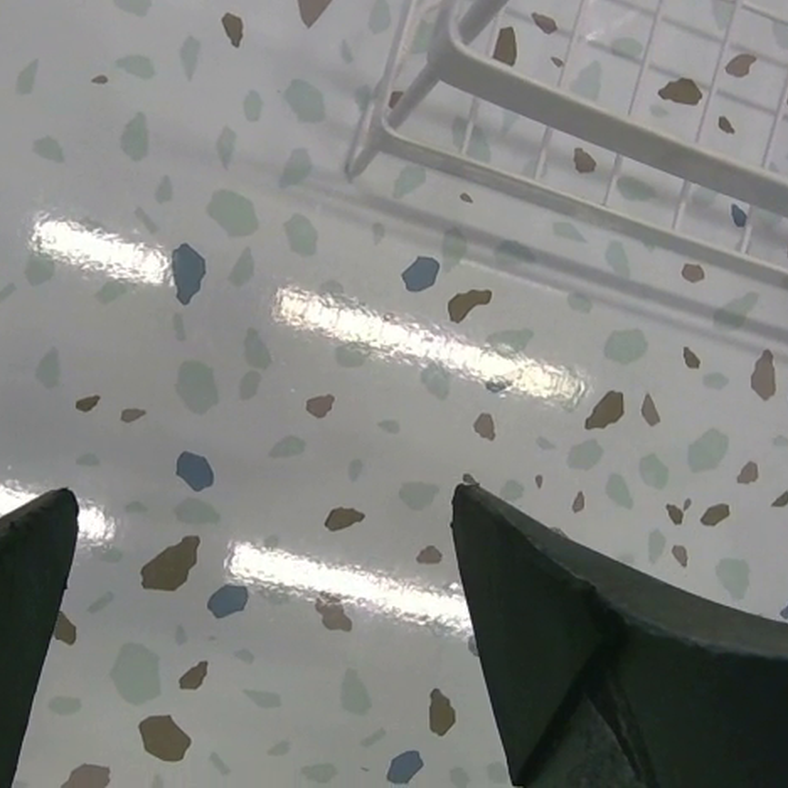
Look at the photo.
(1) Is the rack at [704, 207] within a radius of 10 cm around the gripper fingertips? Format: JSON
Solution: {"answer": false}
